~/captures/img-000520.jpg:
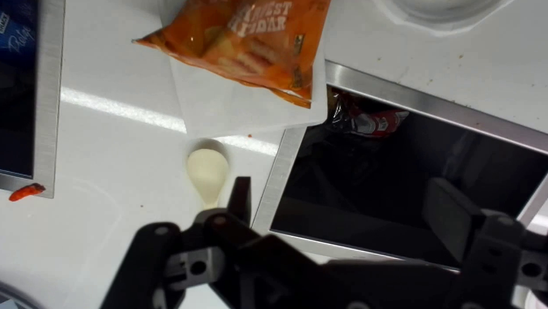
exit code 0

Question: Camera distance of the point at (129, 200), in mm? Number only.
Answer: 303

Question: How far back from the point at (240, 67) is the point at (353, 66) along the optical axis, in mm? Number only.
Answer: 57

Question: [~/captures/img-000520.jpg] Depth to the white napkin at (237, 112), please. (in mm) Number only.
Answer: 277

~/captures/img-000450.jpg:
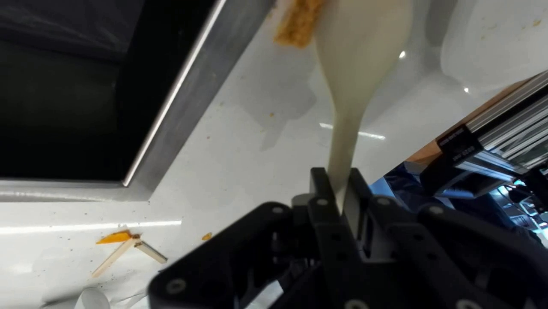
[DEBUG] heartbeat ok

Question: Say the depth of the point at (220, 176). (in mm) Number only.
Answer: 197

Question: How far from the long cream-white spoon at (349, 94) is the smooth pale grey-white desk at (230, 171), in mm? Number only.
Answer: 93

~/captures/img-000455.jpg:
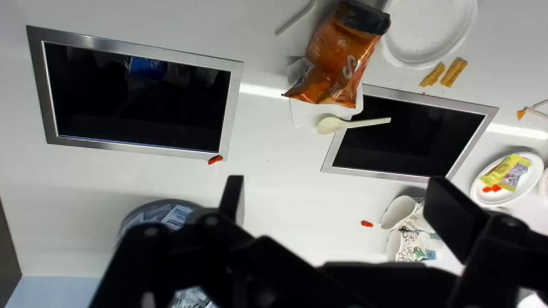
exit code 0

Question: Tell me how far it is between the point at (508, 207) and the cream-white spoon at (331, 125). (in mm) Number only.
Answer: 517

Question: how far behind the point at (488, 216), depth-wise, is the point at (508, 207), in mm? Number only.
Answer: 662

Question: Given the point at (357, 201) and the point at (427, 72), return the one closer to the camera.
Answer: point at (427, 72)

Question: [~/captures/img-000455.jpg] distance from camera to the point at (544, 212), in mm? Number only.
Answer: 819

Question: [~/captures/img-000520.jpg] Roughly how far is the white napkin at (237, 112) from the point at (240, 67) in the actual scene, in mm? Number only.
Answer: 68

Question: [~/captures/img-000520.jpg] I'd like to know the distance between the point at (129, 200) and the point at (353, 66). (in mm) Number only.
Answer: 235

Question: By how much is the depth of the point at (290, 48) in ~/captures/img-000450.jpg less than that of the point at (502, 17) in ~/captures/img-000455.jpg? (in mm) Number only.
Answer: 384

